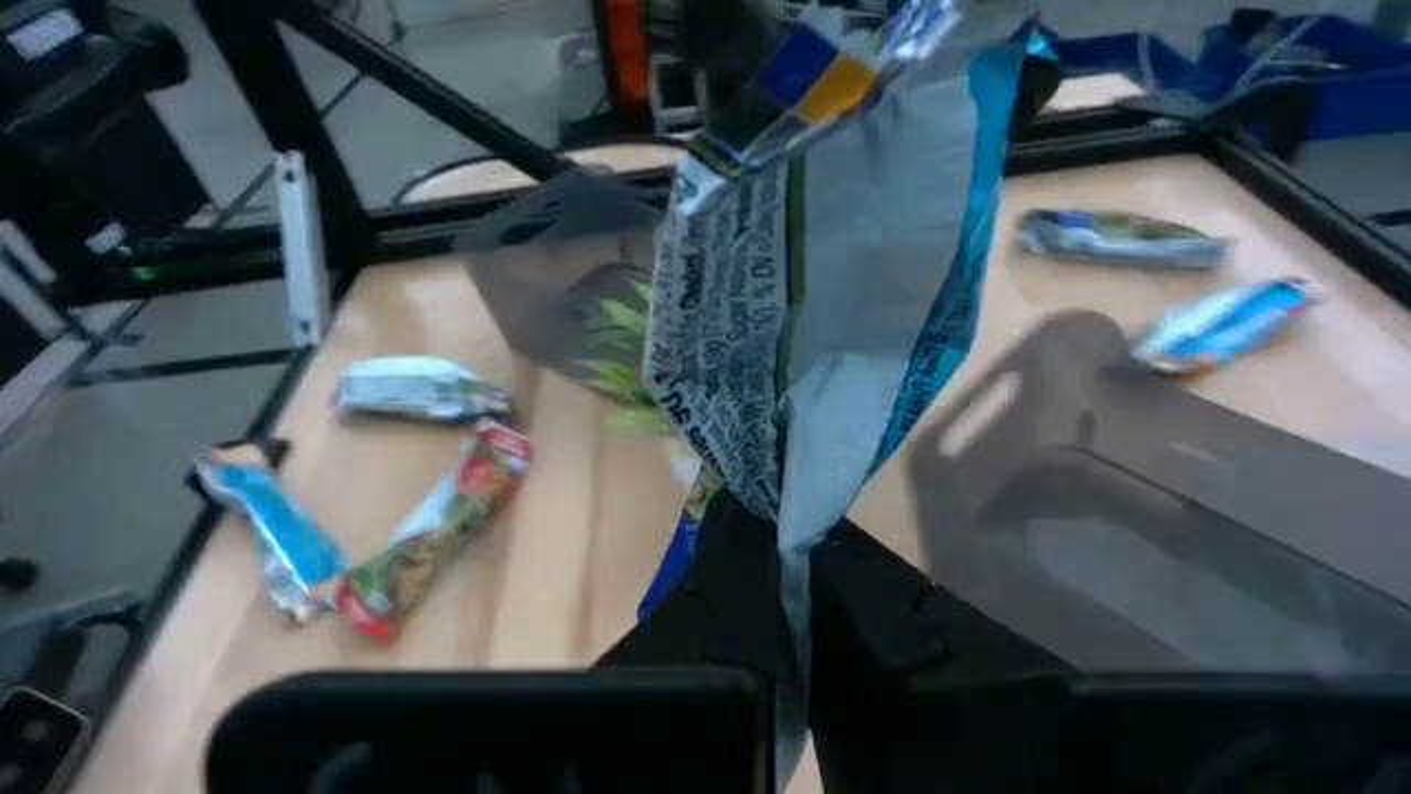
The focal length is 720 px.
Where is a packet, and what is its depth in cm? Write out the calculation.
Position in the image: (384, 585)
Endpoints: (353, 625), (512, 430)
Apparent size = sqrt((512 - 353)^2 + (625 - 430)^2) = 252 px
Physical size: about 13.1 cm
Distance = focal length * physical size / apparent size = 720 * 13.1 / 252 = 37.4 cm
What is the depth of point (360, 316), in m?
0.568
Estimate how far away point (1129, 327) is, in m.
0.446
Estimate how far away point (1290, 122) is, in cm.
57.8
